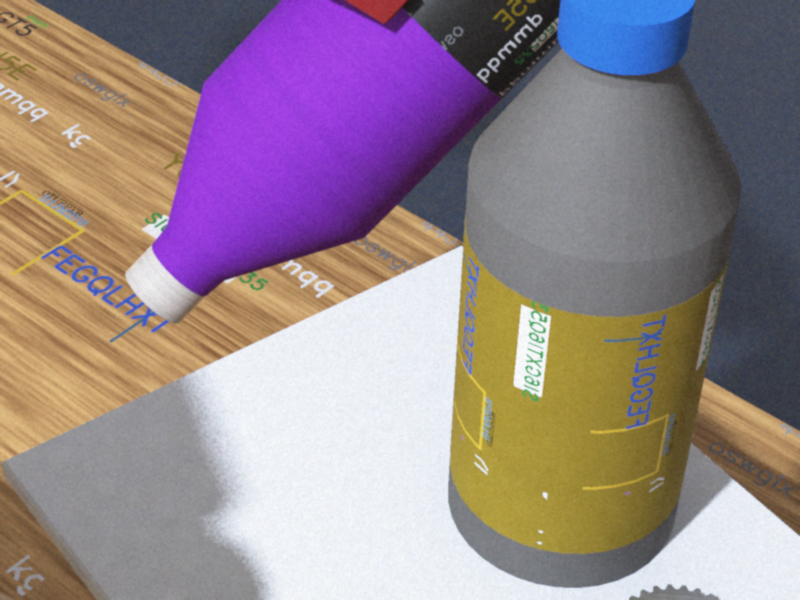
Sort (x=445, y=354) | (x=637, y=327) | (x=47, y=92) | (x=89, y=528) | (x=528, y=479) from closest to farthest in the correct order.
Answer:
(x=637, y=327) < (x=528, y=479) < (x=89, y=528) < (x=445, y=354) < (x=47, y=92)

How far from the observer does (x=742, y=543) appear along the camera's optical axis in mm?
484

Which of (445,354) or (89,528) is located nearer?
(89,528)

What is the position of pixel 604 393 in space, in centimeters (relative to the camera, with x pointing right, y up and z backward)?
(5.1, -2.3, -41.9)

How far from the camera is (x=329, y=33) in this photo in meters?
0.621

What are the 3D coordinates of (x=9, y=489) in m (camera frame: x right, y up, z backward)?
(-0.199, -0.096, -0.859)

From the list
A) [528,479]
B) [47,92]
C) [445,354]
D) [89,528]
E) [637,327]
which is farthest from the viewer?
[47,92]

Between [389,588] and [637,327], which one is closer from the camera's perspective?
[637,327]

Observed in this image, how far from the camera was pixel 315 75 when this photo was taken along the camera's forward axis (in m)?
0.621

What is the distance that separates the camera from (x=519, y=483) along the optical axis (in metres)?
0.448

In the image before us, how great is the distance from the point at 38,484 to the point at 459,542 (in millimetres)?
124

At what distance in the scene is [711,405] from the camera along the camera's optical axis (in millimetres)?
916

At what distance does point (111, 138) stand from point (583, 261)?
2.401ft

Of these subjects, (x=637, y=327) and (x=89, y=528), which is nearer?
(x=637, y=327)

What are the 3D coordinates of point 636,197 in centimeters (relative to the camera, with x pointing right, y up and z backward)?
(5.4, 2.4, -38.8)

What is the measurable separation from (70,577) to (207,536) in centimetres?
35.9

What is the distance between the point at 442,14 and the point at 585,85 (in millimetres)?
235

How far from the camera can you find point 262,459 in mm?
504

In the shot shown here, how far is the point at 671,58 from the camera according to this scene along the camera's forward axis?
0.379m

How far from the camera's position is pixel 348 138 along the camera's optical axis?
2.048ft

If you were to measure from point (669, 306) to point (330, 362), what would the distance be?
0.158m

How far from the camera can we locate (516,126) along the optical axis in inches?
15.76

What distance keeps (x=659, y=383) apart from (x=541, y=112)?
0.078m
